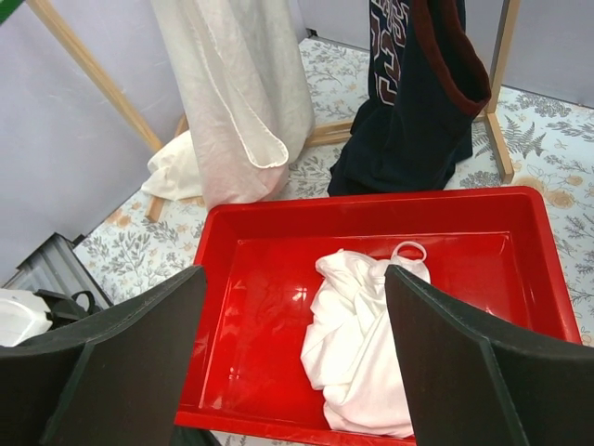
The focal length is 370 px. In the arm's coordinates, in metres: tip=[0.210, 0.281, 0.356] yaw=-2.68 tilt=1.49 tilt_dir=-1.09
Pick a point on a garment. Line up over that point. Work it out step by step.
Garment: pixel (430, 90)
Spot straight below the gripper: (376, 402)
Error right in the picture ≈ 0.100 m
Error up in the picture ≈ 0.232 m
Picture right, in the arm's axes = (cos(yaw), sin(yaw)) = (cos(-2.68), sin(-2.68)) = (-0.895, -0.445)
Picture up, in the arm's axes = (-sin(yaw), cos(yaw)) = (0.445, -0.895)
Move = error right × picture right + error up × picture up = 0.100 × (-0.895, -0.445) + 0.232 × (0.445, -0.895) = (0.014, -0.252) m
New position = tip + move = (0.210, 0.281) + (0.014, -0.252) = (0.224, 0.029) m
Distance to move = √(0.014² + (-0.252)²) = 0.252 m
Lined up to begin with (within 0.02 m)? 0.252 ≥ 0.02, so no
